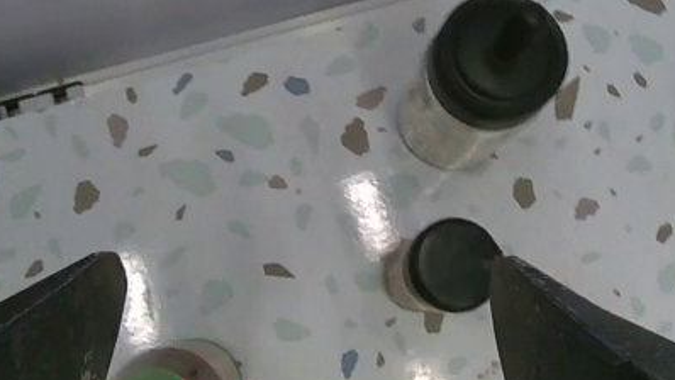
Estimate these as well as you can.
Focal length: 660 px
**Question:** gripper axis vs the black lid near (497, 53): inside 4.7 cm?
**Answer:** No

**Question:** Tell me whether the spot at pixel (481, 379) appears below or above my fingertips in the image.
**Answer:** Below

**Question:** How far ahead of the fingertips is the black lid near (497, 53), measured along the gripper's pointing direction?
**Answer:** About 15.2 cm

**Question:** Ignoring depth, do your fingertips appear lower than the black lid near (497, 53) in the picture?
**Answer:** Yes

